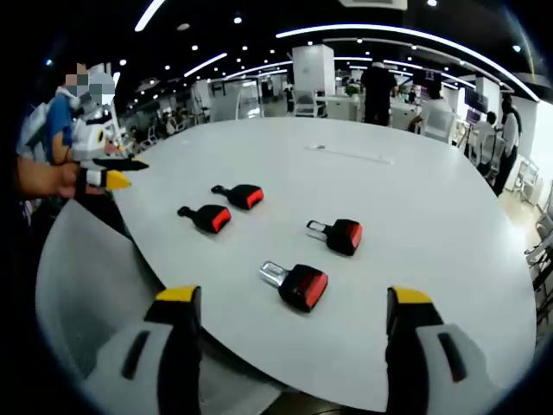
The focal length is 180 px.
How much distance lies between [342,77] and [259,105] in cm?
282.4

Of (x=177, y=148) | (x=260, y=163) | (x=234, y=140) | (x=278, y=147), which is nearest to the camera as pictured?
(x=260, y=163)

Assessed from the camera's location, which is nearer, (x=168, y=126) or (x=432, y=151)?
(x=432, y=151)

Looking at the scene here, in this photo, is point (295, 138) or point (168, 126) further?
point (168, 126)

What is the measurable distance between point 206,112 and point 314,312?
17.125 ft

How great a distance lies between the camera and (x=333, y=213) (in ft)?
1.094

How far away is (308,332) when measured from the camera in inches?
6.76

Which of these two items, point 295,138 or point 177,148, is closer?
point 295,138

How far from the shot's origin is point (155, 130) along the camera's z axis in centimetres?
325.5

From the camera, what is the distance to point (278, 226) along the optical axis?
32.0 cm

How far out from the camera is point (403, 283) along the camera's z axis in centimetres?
19.8

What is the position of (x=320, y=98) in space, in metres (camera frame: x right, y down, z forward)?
(0.629, -1.911, 2.699)

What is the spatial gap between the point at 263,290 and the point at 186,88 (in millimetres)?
6684

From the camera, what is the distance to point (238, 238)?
30.4 cm

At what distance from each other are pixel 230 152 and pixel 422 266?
70.7 cm

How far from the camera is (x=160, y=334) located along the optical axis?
7.2 cm

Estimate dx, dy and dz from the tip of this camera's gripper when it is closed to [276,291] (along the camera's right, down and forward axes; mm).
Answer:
(-13, 47, 95)

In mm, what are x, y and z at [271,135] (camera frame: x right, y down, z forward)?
(-58, -353, 828)

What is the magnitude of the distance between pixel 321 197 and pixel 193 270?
0.283 metres

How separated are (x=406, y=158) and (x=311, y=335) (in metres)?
0.619

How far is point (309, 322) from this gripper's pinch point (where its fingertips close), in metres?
0.095

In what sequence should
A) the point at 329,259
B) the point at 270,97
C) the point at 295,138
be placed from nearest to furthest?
the point at 329,259 < the point at 295,138 < the point at 270,97

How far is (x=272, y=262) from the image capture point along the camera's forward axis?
0.847 feet

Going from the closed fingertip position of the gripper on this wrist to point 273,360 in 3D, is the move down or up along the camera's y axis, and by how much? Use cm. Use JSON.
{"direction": "down", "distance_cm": 10.4}

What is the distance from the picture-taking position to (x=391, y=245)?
0.836ft

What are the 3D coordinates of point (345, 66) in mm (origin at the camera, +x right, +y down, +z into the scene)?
(2033, -4714, 4412)

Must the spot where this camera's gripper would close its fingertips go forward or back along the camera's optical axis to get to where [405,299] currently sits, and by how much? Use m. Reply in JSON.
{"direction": "back", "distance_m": 0.025}
